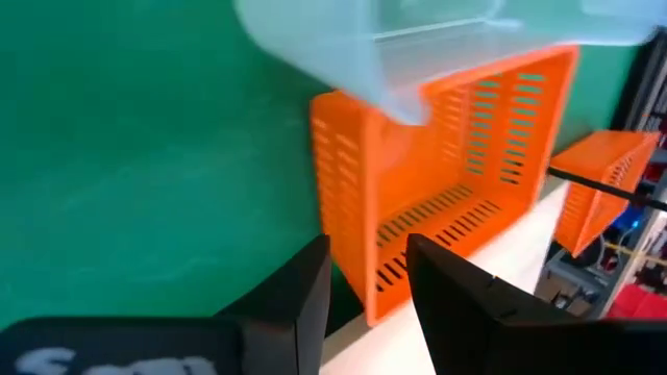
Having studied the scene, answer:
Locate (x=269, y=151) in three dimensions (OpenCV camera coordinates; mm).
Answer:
(-30, -18, 154)

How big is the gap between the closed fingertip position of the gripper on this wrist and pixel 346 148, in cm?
4.7

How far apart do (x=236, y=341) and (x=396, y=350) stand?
20.6 centimetres

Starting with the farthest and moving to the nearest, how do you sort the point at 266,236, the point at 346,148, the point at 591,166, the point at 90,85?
the point at 591,166, the point at 266,236, the point at 346,148, the point at 90,85

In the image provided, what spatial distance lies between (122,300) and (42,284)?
0.029m

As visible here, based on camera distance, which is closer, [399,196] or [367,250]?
[367,250]

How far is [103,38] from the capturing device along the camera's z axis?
0.103 m

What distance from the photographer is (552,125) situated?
200 millimetres

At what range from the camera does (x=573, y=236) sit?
368mm

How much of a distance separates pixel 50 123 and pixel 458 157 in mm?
224

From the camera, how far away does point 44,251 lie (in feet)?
0.381

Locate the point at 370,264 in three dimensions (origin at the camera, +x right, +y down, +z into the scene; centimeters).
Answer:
(1.6, 3.3, 15.3)

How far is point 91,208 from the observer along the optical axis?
0.120m

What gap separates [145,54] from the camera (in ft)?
0.364

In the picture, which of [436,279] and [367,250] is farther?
[367,250]

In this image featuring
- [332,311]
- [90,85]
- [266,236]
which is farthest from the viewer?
[332,311]

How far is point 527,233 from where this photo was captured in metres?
0.281

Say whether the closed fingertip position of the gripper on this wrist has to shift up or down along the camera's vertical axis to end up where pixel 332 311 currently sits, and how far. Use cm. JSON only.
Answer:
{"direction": "down", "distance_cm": 5.7}

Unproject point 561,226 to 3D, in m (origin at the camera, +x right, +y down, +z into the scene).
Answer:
(0.252, 0.039, 0.372)

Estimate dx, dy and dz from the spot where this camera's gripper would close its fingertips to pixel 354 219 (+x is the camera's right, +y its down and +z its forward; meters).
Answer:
(-0.002, -0.006, 0.042)

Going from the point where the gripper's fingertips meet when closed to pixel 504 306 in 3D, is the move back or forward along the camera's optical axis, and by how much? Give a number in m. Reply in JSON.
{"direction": "back", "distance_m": 0.048}

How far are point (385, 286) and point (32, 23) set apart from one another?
16.9cm

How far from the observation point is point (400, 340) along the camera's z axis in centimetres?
21.4

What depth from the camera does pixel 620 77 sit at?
406mm

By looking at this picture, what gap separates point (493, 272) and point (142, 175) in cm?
25.2

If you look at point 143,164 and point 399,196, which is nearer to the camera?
point 143,164

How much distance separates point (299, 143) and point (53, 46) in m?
0.094
